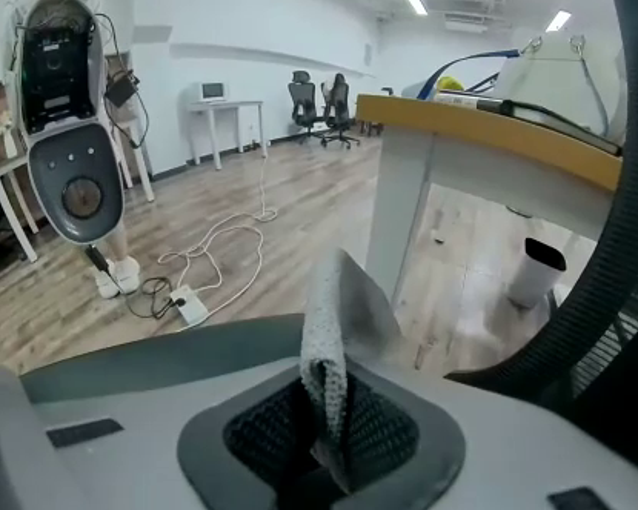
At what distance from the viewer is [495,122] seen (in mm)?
129

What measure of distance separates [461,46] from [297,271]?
5761 millimetres

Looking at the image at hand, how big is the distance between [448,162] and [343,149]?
3.64 metres

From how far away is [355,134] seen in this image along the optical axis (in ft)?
15.05

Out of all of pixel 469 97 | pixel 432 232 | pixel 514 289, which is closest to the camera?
pixel 469 97

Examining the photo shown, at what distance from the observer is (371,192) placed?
1985 millimetres

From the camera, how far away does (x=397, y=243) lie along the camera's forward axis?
0.818 ft

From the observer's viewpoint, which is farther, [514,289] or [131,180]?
[131,180]

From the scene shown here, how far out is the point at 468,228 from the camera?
1483 mm

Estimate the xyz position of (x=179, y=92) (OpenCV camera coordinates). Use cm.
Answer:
(-164.1, -184.5, 210.7)

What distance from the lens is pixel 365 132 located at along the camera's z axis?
4.76 m

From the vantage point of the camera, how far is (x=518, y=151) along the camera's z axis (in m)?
0.13

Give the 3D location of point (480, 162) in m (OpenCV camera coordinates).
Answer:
(0.130, -0.075, 0.154)

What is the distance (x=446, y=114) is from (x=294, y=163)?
2.79 metres

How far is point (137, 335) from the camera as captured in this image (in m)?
0.80

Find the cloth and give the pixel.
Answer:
(338, 314)

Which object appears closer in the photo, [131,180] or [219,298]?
[219,298]

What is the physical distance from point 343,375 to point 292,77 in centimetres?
437.2
